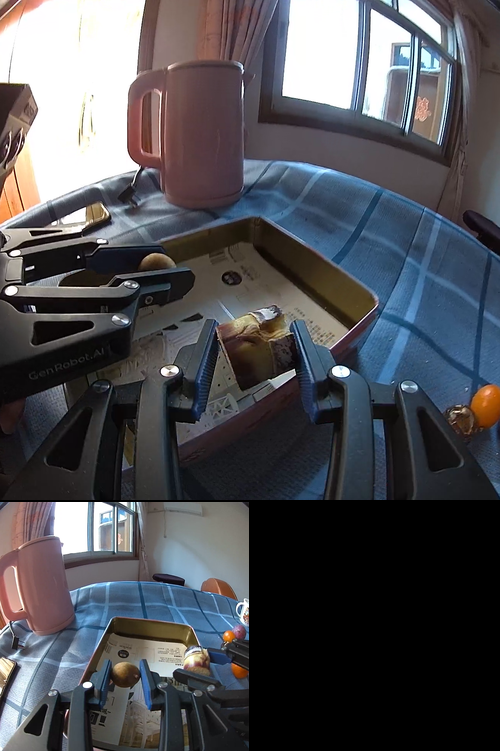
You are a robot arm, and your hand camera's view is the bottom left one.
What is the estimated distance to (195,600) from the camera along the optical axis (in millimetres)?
353

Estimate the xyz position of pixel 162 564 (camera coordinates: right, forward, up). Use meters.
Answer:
(0.812, 2.157, 1.334)

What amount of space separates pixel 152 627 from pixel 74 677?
0.516 feet

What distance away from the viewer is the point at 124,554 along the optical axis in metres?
1.757

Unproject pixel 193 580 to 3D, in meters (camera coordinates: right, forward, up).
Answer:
(1.418, 1.996, 0.983)

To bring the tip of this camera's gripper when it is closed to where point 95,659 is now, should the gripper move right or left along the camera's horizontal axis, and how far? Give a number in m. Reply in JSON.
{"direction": "left", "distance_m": 0.038}

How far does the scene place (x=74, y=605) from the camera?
1.132 feet

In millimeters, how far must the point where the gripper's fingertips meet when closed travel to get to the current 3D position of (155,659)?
77

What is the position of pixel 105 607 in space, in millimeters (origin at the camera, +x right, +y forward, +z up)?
(-52, 323, 54)

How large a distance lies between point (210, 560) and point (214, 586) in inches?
42.69

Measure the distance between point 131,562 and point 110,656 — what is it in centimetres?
210.7

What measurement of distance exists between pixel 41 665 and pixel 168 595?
0.385 metres

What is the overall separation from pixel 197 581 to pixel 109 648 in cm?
253.5

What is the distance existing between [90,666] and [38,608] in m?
0.197

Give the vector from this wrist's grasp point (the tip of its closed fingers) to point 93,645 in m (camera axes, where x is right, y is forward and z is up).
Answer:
(-0.059, 0.085, 0.007)

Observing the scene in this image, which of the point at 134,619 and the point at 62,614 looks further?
the point at 62,614

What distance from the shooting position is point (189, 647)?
121mm

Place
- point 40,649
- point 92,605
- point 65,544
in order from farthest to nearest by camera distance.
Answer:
point 65,544 > point 92,605 > point 40,649

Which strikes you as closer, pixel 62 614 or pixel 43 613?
pixel 43 613

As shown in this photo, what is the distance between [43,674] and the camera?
0.475 feet

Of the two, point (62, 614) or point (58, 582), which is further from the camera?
point (62, 614)

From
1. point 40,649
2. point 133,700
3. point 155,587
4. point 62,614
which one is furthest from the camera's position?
point 155,587

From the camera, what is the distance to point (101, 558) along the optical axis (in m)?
1.255

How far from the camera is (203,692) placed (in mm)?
59

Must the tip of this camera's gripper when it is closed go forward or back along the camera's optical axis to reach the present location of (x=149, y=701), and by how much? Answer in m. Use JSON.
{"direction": "back", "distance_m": 0.064}

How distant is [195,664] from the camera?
0.098 meters

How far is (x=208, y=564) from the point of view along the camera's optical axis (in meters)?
1.629
